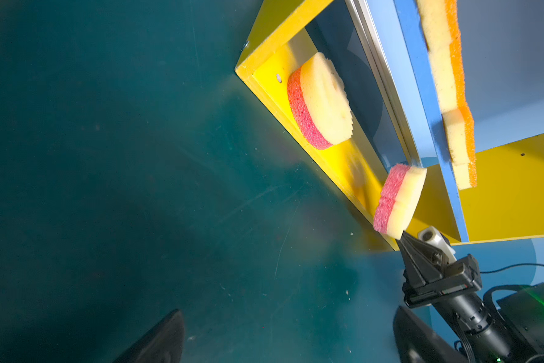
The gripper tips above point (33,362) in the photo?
Yes.
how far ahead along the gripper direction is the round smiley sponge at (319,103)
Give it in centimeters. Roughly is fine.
Around 18 cm.
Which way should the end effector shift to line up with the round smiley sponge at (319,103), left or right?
Right.
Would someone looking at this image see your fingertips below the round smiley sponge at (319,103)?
Yes.
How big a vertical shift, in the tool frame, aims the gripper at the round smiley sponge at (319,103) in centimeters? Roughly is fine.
7 cm up.
